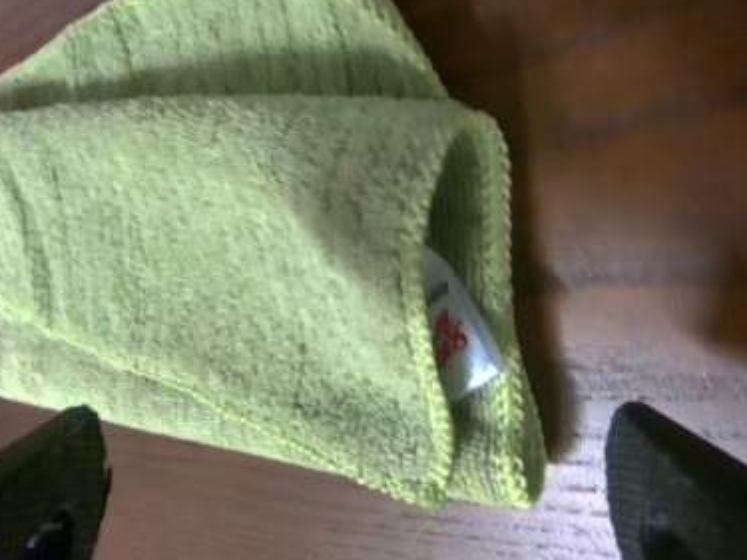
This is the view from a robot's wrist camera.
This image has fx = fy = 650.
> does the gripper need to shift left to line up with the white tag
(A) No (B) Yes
(A) No
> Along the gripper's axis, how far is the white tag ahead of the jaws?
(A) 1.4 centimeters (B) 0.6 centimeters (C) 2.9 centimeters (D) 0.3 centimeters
(C) 2.9 centimeters
